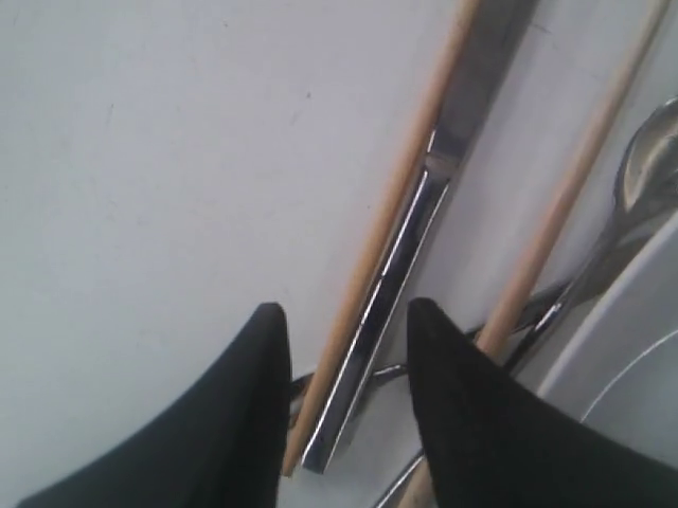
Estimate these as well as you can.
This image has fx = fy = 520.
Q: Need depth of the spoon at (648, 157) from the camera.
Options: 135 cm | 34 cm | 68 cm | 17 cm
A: 17 cm
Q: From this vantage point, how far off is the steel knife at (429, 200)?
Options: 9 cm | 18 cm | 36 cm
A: 18 cm
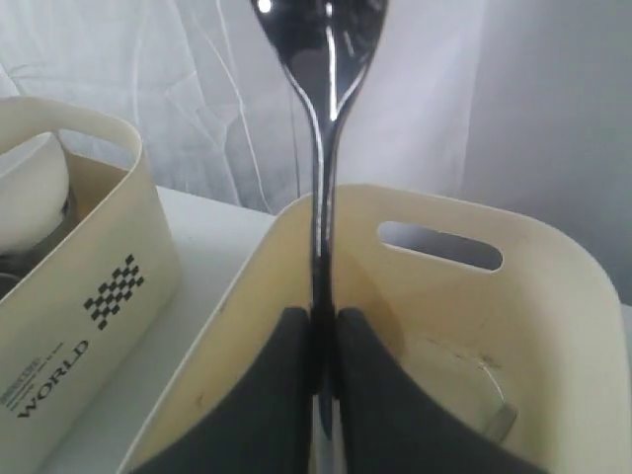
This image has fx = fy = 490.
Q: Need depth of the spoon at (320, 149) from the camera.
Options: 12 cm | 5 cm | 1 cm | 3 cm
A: 12 cm
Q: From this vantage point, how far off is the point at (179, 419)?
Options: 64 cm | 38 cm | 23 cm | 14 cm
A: 23 cm
